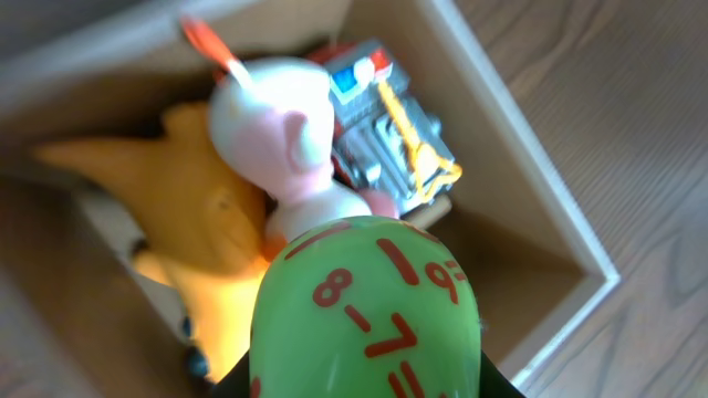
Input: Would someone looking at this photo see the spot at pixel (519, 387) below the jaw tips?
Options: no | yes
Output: yes
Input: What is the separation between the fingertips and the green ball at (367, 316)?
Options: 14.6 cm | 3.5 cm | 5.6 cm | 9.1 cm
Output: 3.5 cm
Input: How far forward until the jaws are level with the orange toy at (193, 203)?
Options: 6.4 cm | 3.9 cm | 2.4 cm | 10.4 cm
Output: 6.4 cm
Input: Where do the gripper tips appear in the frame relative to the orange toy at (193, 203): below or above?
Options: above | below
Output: below
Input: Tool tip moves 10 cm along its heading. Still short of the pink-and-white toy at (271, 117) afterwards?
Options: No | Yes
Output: No
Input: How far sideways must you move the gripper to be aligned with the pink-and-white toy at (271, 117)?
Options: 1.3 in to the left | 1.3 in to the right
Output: 1.3 in to the left
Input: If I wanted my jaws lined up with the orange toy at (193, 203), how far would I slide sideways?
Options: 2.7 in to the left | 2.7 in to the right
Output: 2.7 in to the left
